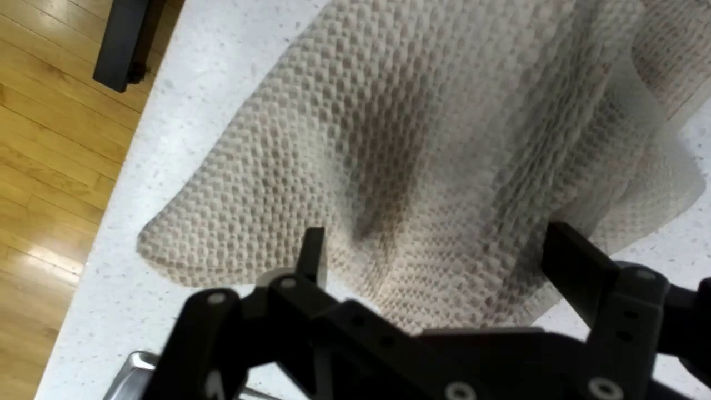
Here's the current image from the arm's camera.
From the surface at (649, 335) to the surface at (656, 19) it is 12.5cm.
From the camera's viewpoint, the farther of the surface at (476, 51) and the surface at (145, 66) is the surface at (145, 66).
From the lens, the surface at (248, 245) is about 16.1cm away.
